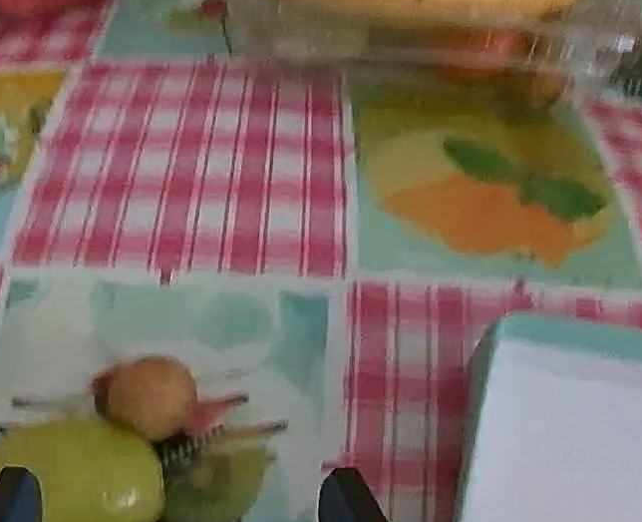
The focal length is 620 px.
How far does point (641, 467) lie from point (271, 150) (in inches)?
7.06

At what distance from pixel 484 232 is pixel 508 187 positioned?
0.090 feet

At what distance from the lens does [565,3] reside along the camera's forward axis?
23.6 cm

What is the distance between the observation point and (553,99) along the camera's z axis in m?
0.265

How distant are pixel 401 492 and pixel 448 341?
5.2cm

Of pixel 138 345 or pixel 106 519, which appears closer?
pixel 106 519

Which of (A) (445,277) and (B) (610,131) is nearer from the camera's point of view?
(A) (445,277)

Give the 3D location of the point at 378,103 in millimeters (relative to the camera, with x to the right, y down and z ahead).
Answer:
(27, -68, 263)

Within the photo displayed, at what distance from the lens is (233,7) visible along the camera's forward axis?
9.44 inches

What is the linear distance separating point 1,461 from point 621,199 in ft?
0.813

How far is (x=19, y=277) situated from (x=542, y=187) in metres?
0.206

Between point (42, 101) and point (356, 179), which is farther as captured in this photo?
point (42, 101)

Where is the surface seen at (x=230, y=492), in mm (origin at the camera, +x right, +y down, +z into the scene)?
(-25, 68, 171)

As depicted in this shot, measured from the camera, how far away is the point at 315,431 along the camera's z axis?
0.183m

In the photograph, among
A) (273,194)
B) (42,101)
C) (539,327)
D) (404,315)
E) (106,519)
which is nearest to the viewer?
(106,519)

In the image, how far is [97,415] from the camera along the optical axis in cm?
18.0

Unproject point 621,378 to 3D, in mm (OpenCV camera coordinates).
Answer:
(104, 36, 188)

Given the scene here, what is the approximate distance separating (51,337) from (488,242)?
0.159 metres

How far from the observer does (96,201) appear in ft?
0.728

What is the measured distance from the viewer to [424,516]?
172 mm

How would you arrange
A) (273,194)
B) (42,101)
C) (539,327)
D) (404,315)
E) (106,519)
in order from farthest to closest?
1. (42,101)
2. (273,194)
3. (404,315)
4. (539,327)
5. (106,519)

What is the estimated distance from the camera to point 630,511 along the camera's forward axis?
170mm

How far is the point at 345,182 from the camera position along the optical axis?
23.1 cm
